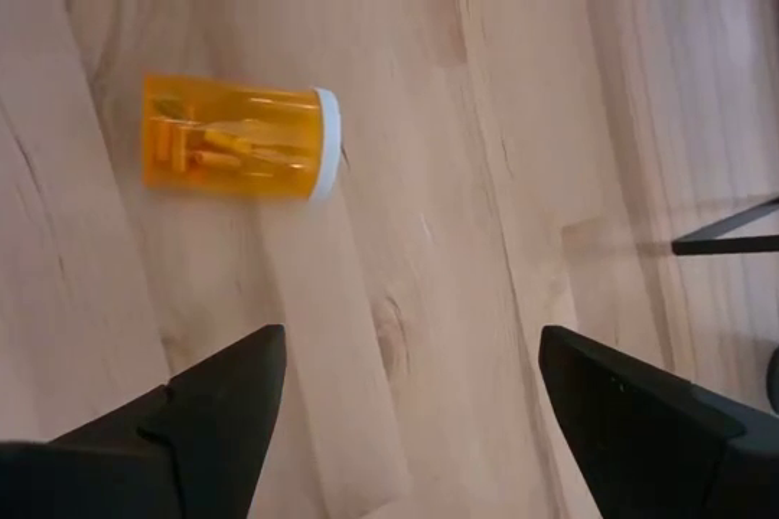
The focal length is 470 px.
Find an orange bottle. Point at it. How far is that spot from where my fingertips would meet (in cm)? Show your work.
Where the fingertips would meet: pixel (419, 341), depth ≈ 10.9 cm
Orange bottle: pixel (241, 140), depth ≈ 17.3 cm
Forward = object depth − fingertip depth = 17.3 − 10.9 = 6.4 cm
Right of the fingertips ≈ -6.0 cm
Down from the fingertips ≈ -6.4 cm
Distance = √(forward² + right² + down²) = √(6.4² + (-6.0)² + (-6.4)²) = 10.9 cm
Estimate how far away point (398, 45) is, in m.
0.23
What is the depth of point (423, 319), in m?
0.24
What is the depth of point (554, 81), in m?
0.29
